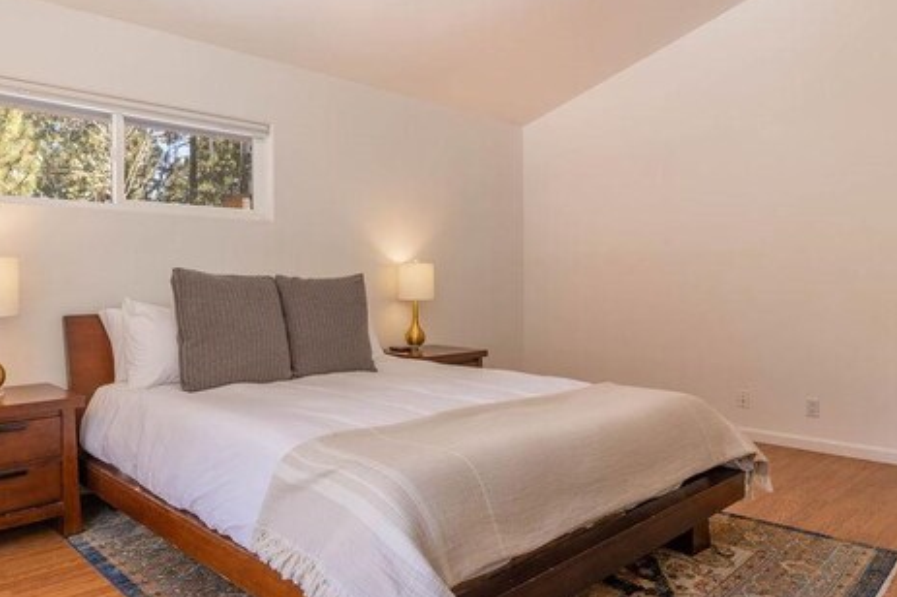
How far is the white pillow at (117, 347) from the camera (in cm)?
310.4
